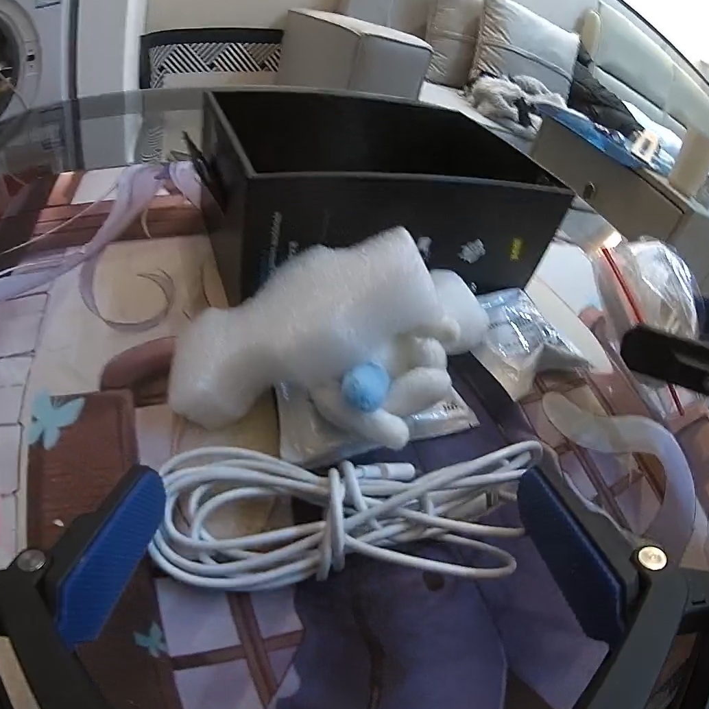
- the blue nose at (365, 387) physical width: 0.5 inches
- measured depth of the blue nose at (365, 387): 4.6 inches
